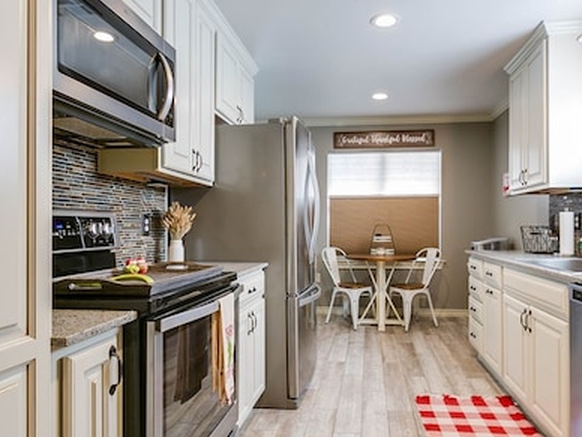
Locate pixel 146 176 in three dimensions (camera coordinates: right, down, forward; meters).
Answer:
(-0.72, -0.21, 2.33)

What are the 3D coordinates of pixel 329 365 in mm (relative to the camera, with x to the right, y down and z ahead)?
(310, 1170, 3601)

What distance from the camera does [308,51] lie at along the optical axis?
348 centimetres

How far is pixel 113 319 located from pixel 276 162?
1.74m

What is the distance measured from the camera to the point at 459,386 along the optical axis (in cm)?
308

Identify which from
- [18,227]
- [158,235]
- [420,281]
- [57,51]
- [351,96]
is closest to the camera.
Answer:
[18,227]

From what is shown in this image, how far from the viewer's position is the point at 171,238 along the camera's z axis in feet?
8.62

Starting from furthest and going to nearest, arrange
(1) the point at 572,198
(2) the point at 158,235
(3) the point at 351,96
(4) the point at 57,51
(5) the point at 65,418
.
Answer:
(3) the point at 351,96 > (1) the point at 572,198 > (2) the point at 158,235 > (4) the point at 57,51 > (5) the point at 65,418

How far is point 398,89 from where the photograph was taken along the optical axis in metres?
4.36

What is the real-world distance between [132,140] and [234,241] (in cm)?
111

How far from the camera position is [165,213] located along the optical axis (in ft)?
9.10

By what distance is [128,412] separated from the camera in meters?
1.25

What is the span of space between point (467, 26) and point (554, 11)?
51 cm

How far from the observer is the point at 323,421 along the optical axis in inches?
101

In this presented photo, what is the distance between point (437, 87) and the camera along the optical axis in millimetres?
4269

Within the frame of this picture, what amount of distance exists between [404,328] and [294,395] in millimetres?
2380

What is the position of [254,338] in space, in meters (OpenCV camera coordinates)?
(-0.20, 0.68, 2.60)

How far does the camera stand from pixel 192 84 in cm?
250

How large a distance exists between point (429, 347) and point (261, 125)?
2.59 metres

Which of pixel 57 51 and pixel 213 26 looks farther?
pixel 213 26

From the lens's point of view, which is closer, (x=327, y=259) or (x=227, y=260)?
(x=227, y=260)

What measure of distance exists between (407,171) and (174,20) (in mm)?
3853

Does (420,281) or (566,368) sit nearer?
(566,368)
